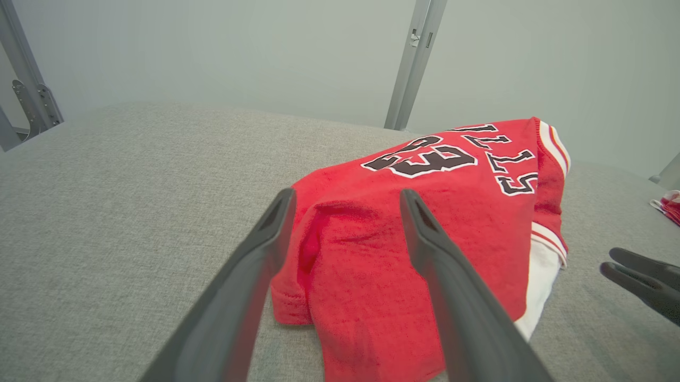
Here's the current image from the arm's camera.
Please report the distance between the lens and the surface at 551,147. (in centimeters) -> 26.7
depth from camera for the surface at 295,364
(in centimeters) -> 14.7
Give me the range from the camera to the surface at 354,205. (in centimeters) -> 16.8
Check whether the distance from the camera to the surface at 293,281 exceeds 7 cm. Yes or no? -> yes
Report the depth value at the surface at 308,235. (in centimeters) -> 16.7
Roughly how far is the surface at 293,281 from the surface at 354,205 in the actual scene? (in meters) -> 0.060
